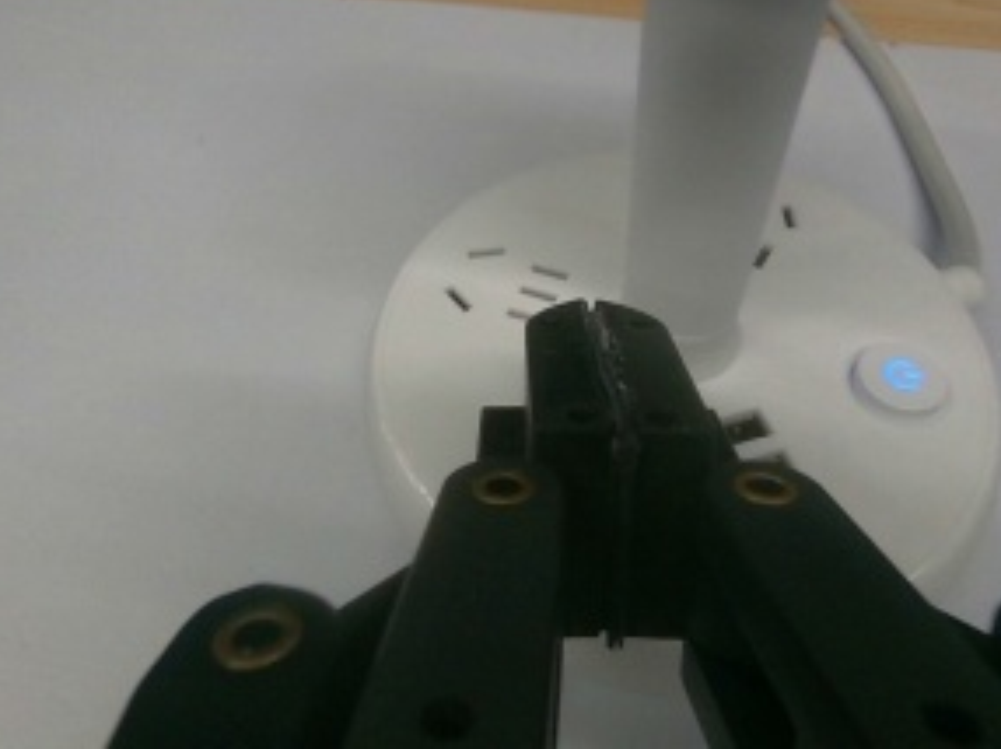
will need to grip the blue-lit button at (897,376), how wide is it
It's about 1.6 centimetres across.
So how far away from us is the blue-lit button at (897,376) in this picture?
The camera is 13.5 centimetres from the blue-lit button at (897,376).
